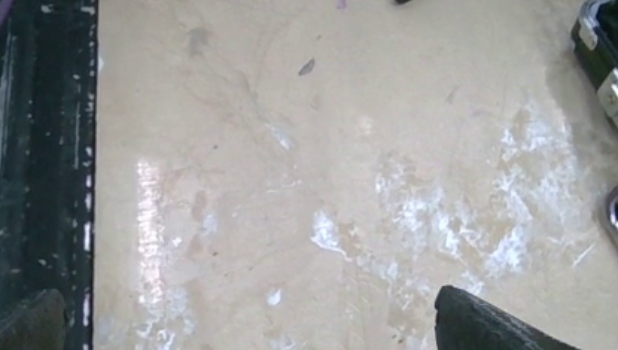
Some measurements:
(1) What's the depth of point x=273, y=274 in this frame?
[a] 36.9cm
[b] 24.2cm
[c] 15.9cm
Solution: a
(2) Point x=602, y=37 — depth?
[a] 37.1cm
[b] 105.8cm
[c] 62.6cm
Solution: a
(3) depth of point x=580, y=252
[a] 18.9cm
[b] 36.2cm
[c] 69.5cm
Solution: b
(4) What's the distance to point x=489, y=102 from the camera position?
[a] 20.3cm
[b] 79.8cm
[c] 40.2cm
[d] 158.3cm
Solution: c
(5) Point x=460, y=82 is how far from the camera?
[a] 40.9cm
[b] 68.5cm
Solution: a
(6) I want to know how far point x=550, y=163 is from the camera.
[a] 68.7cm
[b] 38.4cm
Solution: b
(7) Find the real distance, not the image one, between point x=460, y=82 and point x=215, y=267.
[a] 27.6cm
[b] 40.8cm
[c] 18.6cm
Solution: c
